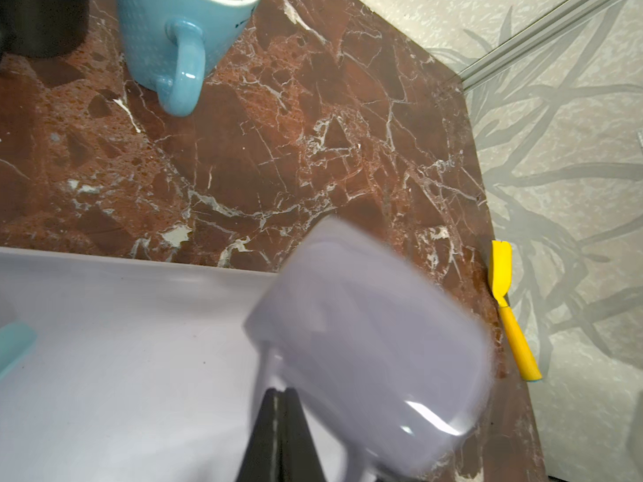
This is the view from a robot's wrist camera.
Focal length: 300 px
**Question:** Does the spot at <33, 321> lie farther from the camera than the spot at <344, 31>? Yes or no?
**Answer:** No

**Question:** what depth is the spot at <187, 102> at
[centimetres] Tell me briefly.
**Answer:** Roughly 15.7 cm.

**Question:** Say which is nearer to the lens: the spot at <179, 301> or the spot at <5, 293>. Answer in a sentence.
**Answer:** The closer one is the spot at <5, 293>.

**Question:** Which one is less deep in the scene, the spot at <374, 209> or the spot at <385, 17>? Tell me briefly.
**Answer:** The spot at <374, 209>, I think.

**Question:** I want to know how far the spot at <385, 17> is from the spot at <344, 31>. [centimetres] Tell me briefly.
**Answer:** About 18.0 cm.

